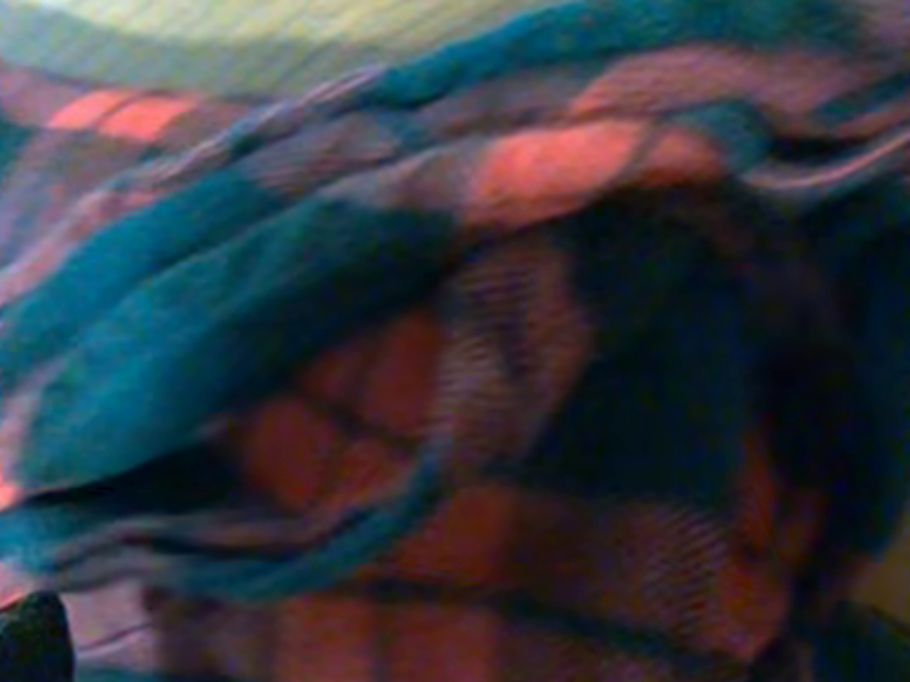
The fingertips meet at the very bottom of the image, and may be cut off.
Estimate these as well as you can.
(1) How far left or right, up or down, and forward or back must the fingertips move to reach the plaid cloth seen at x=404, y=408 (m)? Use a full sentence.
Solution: Shift 0.004 m to the left, 0.034 m up and 0.003 m forward.
